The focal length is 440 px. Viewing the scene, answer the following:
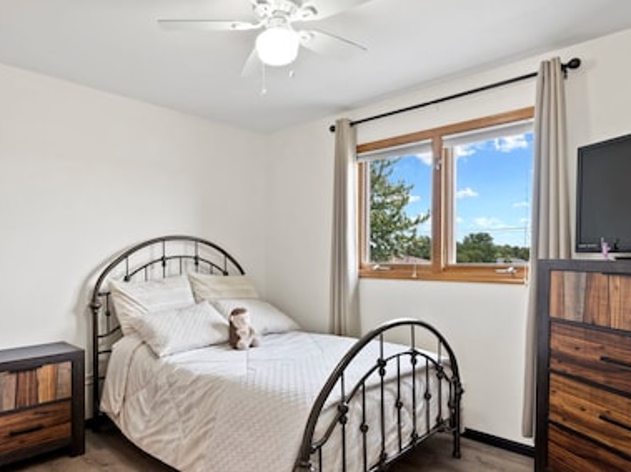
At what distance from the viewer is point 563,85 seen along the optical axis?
278 cm

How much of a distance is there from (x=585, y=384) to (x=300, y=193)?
2657mm

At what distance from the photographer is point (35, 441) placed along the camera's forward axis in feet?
8.04

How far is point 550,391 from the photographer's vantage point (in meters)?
2.41

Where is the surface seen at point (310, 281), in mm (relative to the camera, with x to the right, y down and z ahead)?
(-63, 426, 4038)

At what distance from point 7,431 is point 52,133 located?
1.91m

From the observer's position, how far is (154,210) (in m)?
3.54

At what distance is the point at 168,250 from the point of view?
3641 mm

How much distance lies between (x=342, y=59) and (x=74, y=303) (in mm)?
2421

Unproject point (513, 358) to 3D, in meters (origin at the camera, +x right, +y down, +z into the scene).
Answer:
(1.26, 0.80, 2.93)

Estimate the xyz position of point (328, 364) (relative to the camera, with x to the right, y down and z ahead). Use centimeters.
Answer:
(6, 72, 245)

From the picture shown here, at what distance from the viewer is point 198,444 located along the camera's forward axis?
2141 mm

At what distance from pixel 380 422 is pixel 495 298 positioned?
51.6 inches

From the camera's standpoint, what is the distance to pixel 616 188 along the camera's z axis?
7.87ft

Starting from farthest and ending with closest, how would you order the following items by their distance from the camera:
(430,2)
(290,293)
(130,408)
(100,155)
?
(290,293)
(100,155)
(130,408)
(430,2)

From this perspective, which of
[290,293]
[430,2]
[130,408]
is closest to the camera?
[430,2]

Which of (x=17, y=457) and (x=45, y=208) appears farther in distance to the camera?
(x=45, y=208)

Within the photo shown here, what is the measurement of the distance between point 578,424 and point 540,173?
1386mm

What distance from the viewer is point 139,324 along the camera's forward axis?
2.86 meters

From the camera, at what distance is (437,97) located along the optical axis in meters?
3.31

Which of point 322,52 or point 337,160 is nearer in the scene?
point 322,52

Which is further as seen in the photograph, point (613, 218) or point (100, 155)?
point (100, 155)

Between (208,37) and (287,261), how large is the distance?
7.34 feet
